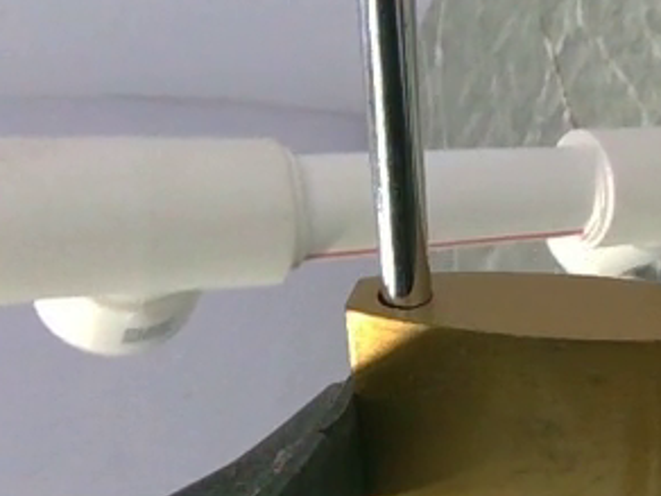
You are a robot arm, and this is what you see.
**Question:** What's the camera's distance to the point at 422,411?
**Answer:** 13.6 cm

**Question:** Please tell me the depth of the point at 659,186 as seen from the camera.
**Answer:** 25.9 cm

**Question:** The point at 544,180 closer than the point at 245,100? Reply YES or NO.
**Answer:** YES

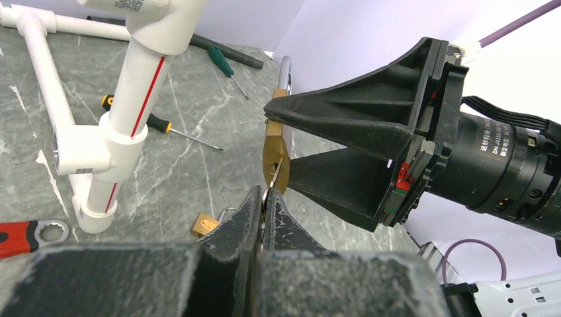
**Question:** What's the camera's distance to the point at 88,121?
**Answer:** 41.1 cm

**Question:** Please tell me the depth of the point at 440,179 as seen from the camera.
**Answer:** 17.0 cm

**Question:** The point at 386,102 closer than the point at 99,70? Reply YES or NO.
**Answer:** YES

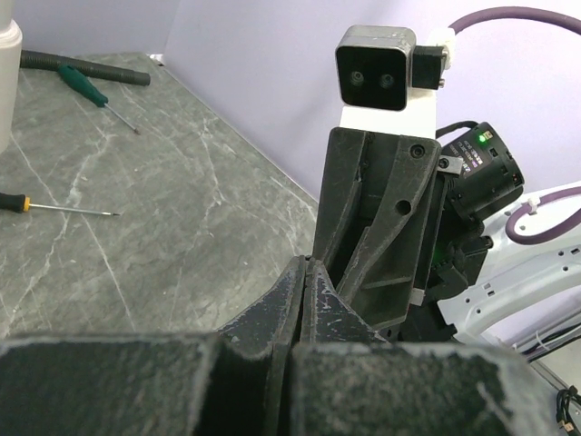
**Question:** What's the camera's distance to the point at 213,42?
**Answer:** 84.2 cm

**Question:** Please tell me the depth of the point at 499,49 as seen from the camera.
**Answer:** 60.1 cm

**Question:** The point at 576,296 closer than the point at 488,269? Reply YES or NO.
**Answer:** NO

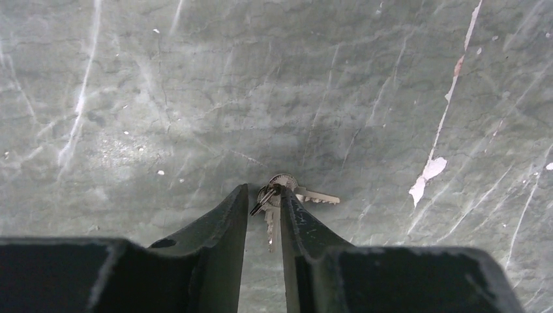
**Question:** What's the camera's distance to the point at 123,66?
**Answer:** 12.6 cm

**Question:** Please tell me the depth of the point at 267,93 as seen from the camera.
**Answer:** 13.8 cm

**Question:** The point at 532,237 closer than the point at 229,208? Reply YES or NO.
**Answer:** NO

